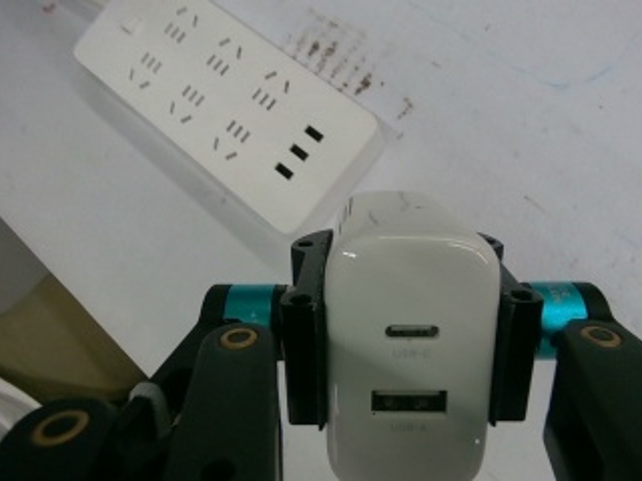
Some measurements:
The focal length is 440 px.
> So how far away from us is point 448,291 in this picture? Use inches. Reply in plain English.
Measured from the camera, point 448,291 is 2.9 inches away.
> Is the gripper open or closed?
Closed around an object
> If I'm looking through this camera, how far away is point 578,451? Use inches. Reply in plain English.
Point 578,451 is at a depth of 2.4 inches.
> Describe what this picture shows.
A black gripper with teal parts holds a white USB charger above a pale, marked surface where a white power strip is lying.
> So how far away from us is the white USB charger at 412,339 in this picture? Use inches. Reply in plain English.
From the lens, the white USB charger at 412,339 is about 3.0 inches away.
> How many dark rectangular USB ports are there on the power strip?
Three
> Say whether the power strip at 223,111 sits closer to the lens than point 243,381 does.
No
